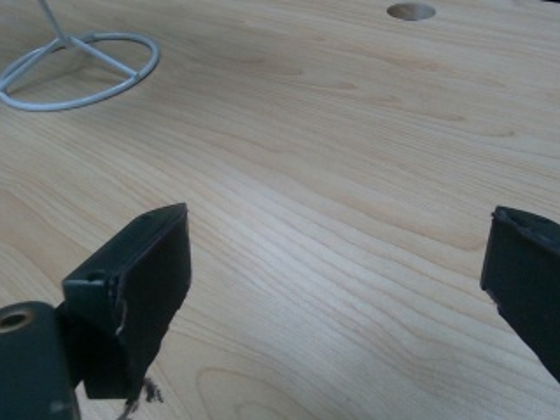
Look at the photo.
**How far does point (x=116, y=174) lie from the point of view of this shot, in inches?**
9.7

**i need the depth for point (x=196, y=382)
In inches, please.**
6.0

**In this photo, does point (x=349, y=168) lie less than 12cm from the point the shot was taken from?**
no

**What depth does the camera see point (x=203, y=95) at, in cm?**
30.3

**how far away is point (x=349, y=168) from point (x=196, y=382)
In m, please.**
0.143

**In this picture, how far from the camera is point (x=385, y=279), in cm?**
17.5

